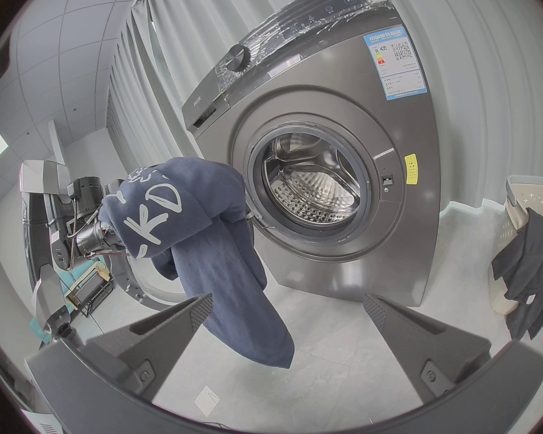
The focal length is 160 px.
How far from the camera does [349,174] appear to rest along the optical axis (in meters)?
0.558

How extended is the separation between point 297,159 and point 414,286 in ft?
1.999

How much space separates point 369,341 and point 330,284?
0.233m

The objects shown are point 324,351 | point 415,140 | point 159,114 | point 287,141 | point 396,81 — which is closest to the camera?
point 396,81

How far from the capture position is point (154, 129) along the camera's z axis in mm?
1314

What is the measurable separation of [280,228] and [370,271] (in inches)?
11.53

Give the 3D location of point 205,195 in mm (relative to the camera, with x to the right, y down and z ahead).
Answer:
(-71, -22, 171)

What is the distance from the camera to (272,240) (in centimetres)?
55.7

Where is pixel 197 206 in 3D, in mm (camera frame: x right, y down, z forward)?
(-74, -10, 157)

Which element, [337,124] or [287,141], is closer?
[337,124]

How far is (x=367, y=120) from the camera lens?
22.1cm

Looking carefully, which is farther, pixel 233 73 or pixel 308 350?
pixel 308 350

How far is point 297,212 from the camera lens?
566 millimetres

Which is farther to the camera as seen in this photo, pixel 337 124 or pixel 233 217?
pixel 337 124

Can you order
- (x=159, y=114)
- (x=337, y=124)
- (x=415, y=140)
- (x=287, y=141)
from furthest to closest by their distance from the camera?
(x=159, y=114) > (x=287, y=141) > (x=337, y=124) > (x=415, y=140)

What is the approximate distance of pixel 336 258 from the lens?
44.4 centimetres

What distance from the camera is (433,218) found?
23.2 centimetres

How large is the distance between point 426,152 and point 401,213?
13.0 centimetres

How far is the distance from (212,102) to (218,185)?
1.009 feet

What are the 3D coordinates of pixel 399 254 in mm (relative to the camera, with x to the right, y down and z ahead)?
(301, 92, 318)

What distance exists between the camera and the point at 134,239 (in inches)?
4.39

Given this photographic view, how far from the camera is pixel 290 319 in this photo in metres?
0.590

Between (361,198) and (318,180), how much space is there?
1.214 feet
